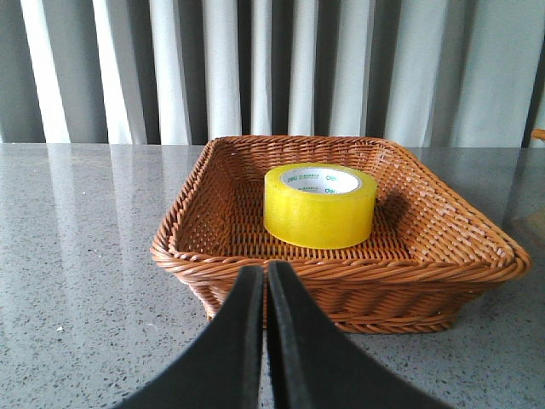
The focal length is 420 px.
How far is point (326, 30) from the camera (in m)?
0.730
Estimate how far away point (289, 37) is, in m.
0.730
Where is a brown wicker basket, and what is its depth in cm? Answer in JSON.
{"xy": [434, 253], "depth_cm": 35.4}
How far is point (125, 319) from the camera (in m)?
0.306
